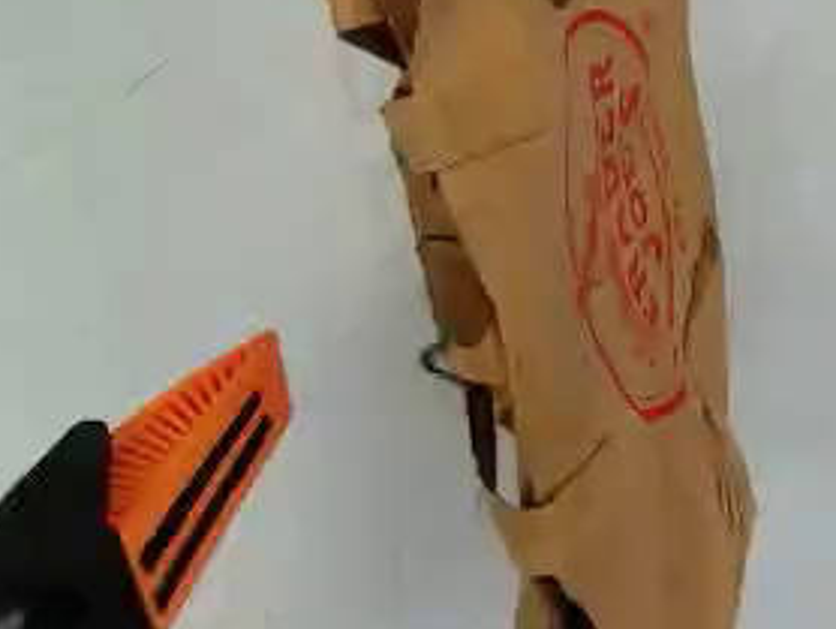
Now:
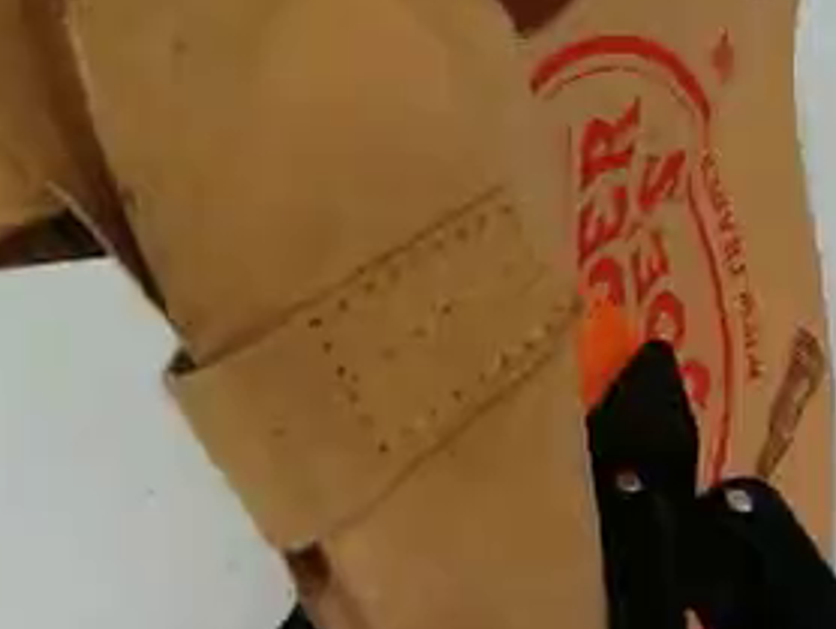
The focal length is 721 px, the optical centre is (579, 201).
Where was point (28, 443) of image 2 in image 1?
[141, 320]
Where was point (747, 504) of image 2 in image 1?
on the gripper
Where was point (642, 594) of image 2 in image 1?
on the gripper
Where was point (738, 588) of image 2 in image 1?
on the gripper
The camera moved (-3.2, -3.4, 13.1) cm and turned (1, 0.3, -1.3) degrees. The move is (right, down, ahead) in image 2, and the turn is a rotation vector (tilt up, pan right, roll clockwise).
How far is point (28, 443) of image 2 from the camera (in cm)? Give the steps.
Match in image 1: (141, 320)
Lens distortion: small
With the camera's turn undone = (141, 320) rotated by (-1, -0.3, 1.3) degrees = (132, 323)
Parallax in y = 323 − 443 = -120 px
Pixels from centre = 323 − 201 = 122 px
Depth = (focal length × move down − pixels from centre × move ahead) / parallax = (721 × (-3.4) − 122 × 13.1) / (-120) = (-2451.4 − 1598.2) / (-120) = -4049.6 / (-120) = 33.7 cm
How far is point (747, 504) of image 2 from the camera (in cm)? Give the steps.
Match in image 1: it moves with the camera, so can't triangulate
Depth by eye ≈ 12.8 cm
